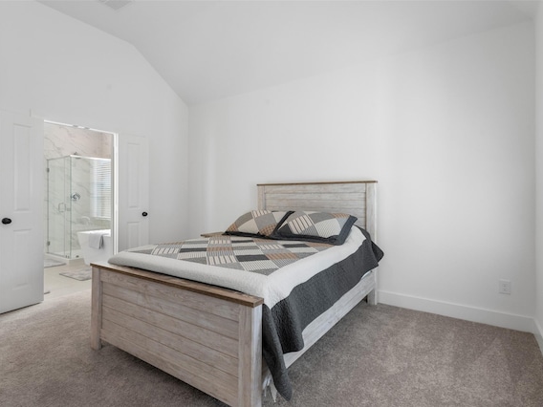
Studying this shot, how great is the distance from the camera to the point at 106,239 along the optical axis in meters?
4.47

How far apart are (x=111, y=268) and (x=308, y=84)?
2.72 m

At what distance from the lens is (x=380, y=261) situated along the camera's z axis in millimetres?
3017

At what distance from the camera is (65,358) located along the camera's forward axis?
78.7 inches

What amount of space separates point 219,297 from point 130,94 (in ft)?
11.4

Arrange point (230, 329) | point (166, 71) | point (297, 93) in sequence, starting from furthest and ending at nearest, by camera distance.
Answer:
point (166, 71)
point (297, 93)
point (230, 329)

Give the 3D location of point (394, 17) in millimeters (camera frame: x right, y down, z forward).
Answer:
(1070, -1618, 2613)

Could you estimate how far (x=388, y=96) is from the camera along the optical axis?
116 inches

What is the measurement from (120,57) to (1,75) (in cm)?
130

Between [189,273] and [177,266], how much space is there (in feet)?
0.40

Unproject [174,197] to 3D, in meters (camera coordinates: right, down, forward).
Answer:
(-1.43, -0.09, 4.55)

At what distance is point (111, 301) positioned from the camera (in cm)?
205

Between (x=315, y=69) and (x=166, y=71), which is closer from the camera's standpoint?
(x=315, y=69)

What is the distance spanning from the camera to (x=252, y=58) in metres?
3.51

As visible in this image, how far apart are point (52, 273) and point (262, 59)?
13.1ft

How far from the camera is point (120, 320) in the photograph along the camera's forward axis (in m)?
1.98

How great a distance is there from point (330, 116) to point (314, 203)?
97 centimetres

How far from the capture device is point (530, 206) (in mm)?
2307

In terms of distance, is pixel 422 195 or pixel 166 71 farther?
pixel 166 71

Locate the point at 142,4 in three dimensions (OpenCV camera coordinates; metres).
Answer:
(-1.33, -2.07, 3.21)

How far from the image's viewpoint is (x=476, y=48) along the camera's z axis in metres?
2.52

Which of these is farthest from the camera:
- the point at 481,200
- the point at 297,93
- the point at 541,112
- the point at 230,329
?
the point at 297,93
